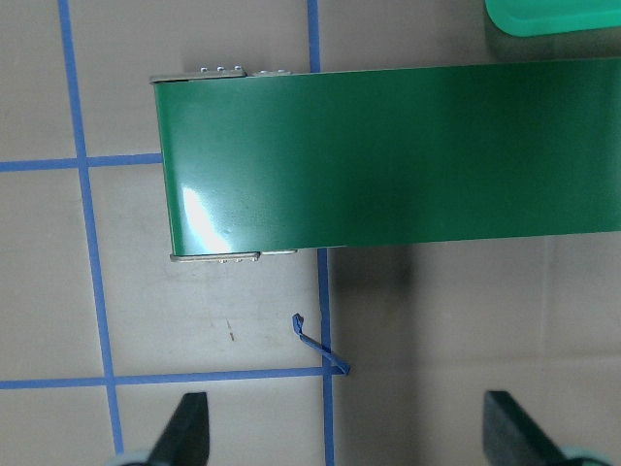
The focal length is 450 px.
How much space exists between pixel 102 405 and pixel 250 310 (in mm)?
201

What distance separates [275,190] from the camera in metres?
0.391

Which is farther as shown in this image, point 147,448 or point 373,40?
point 147,448

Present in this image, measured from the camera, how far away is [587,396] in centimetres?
50.6

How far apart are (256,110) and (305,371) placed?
0.284 m

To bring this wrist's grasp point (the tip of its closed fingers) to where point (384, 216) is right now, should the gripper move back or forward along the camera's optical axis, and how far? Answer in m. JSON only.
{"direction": "forward", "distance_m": 0.235}

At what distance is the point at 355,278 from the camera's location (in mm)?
479

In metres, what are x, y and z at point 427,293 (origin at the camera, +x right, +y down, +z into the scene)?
(0.121, 0.066, 0.483)

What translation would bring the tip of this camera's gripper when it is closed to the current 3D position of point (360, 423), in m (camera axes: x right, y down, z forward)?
(0.040, 0.158, 0.347)

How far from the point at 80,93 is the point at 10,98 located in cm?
7.0

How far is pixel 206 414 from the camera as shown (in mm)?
143

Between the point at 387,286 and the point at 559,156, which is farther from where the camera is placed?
the point at 387,286

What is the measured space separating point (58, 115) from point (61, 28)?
0.082 metres

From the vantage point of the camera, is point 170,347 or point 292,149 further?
point 170,347

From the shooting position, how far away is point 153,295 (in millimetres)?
479

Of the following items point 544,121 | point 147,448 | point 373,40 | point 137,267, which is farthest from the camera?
point 147,448

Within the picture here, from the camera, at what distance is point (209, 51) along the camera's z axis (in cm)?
43.9

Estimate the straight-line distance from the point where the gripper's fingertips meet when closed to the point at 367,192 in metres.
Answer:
0.252

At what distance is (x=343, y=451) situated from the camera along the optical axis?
20.20 inches

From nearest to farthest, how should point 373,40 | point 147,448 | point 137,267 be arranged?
point 373,40 → point 137,267 → point 147,448

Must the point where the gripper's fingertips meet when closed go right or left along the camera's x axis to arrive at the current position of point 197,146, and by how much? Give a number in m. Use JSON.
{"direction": "left", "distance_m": 0.112}

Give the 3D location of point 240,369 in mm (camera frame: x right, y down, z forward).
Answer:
(-82, 151, 495)

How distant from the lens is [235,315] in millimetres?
484

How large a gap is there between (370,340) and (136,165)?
0.307m

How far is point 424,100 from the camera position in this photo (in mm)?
379

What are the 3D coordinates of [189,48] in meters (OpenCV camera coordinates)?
(-0.122, -0.180, 0.438)

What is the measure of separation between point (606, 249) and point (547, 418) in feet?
0.662
